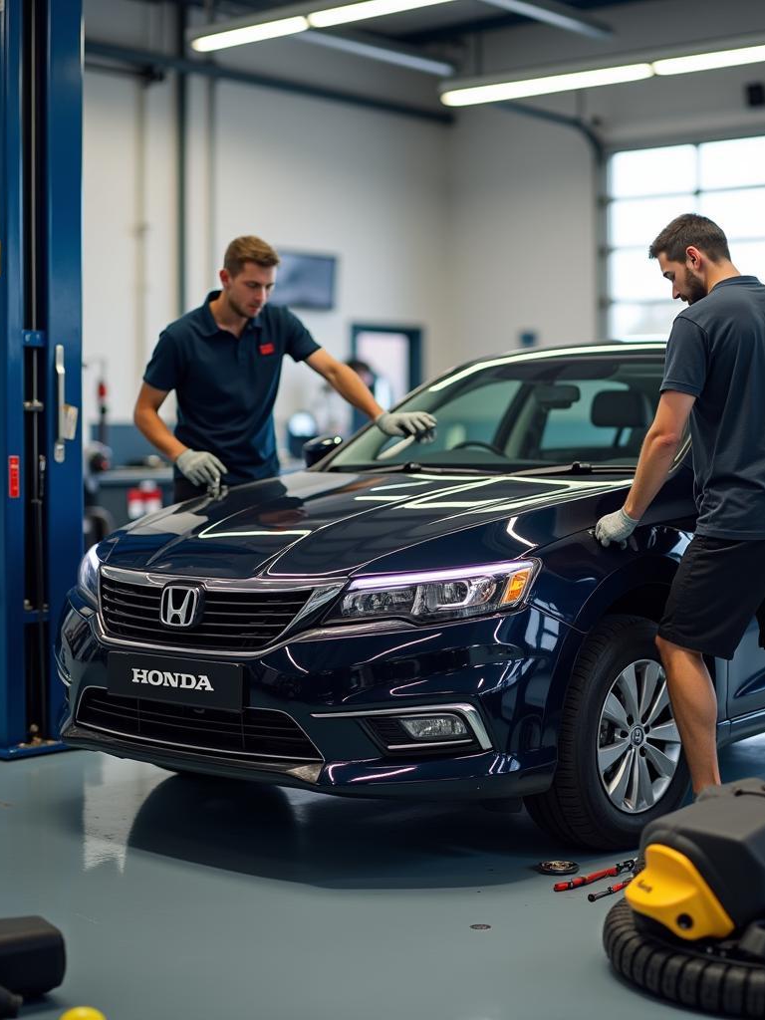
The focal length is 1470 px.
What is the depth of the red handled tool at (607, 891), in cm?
338.0
